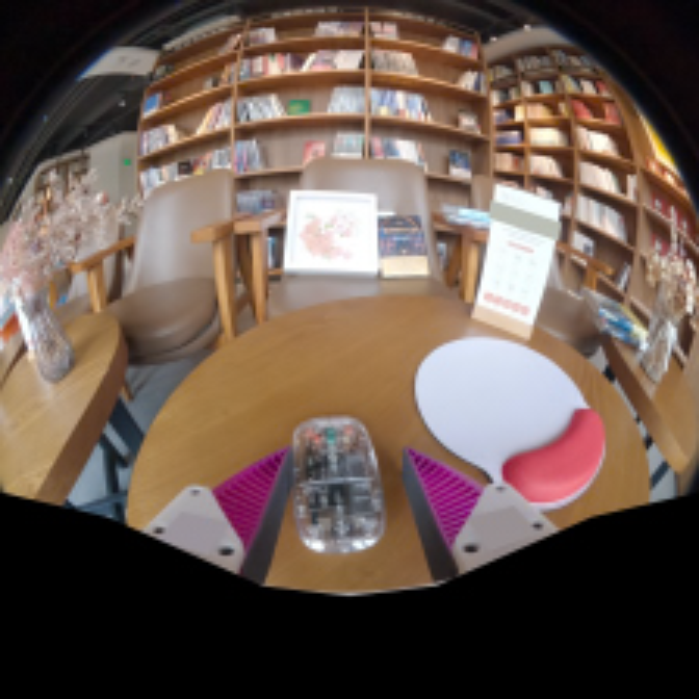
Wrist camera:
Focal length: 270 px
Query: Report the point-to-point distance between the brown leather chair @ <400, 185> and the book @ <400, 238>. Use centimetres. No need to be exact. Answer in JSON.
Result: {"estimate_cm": 23}
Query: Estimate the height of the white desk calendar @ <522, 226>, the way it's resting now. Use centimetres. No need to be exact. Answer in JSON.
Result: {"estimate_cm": 21}
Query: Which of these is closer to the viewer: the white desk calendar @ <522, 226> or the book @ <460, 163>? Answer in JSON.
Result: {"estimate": "white desk calendar"}
